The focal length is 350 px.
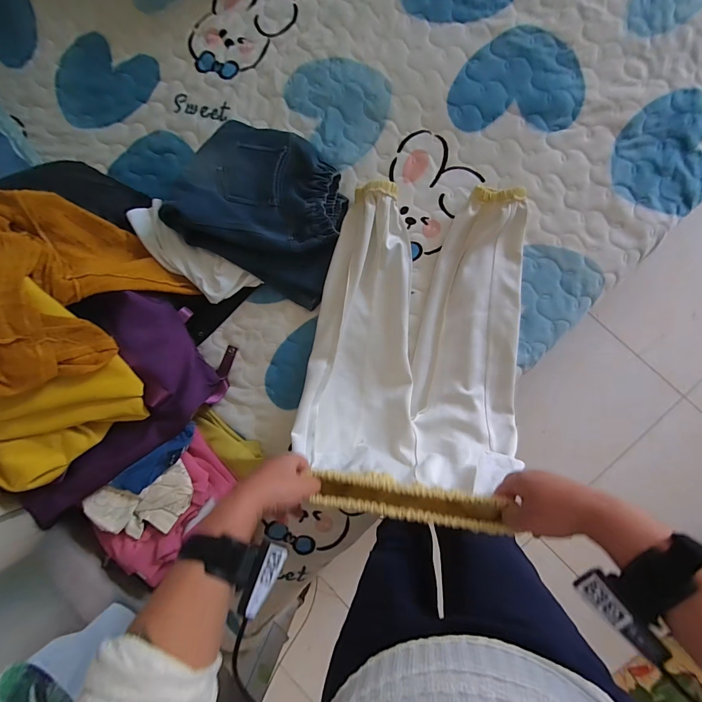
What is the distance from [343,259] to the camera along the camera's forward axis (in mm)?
726

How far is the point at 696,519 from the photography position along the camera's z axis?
3.354ft

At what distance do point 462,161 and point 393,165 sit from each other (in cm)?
14.4

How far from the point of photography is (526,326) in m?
0.71

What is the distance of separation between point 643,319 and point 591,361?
0.22 meters

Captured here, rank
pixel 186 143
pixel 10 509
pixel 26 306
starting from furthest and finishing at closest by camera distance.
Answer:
pixel 186 143
pixel 10 509
pixel 26 306

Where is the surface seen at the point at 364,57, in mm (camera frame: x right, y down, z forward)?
(29, -635, 765)

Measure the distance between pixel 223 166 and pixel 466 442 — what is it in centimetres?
72.8

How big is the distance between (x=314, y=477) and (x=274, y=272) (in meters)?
0.47

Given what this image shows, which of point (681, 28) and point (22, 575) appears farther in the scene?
point (681, 28)

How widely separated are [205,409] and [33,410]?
289mm

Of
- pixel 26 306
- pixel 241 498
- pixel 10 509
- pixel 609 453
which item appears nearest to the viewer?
pixel 241 498

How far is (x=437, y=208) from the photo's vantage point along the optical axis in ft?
2.46

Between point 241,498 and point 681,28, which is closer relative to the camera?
point 241,498

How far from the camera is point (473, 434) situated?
0.68 m

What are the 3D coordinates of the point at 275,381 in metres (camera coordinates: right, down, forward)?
(-0.166, 0.067, 0.785)

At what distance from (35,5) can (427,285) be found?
3.730 ft

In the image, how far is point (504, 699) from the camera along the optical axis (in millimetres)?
252

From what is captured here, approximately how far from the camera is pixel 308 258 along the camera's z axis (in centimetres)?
71.7

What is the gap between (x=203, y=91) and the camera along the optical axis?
0.81 meters

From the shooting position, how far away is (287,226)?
2.372 feet

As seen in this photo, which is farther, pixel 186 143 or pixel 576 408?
pixel 576 408

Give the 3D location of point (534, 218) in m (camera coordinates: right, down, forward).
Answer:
(0.368, -0.266, 0.711)
